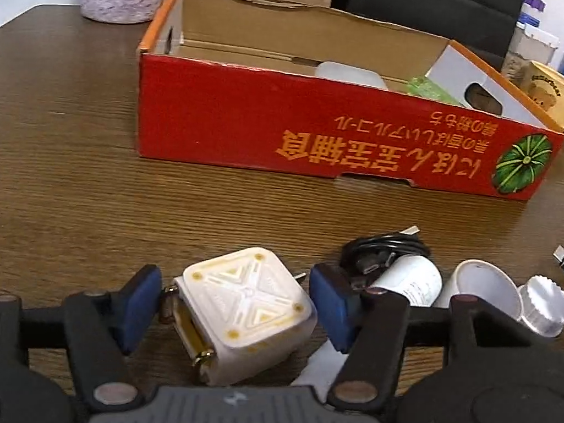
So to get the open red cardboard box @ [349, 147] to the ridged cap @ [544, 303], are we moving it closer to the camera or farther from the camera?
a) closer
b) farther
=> a)
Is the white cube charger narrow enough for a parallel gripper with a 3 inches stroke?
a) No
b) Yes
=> b)
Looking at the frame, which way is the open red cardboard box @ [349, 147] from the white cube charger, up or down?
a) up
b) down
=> a)
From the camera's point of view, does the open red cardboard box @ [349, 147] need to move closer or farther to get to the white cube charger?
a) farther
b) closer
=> b)
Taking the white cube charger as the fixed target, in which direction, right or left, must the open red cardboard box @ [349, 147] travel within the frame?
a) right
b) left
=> b)
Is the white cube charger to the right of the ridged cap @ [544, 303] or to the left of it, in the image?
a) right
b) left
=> b)
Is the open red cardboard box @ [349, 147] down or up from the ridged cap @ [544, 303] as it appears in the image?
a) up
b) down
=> a)
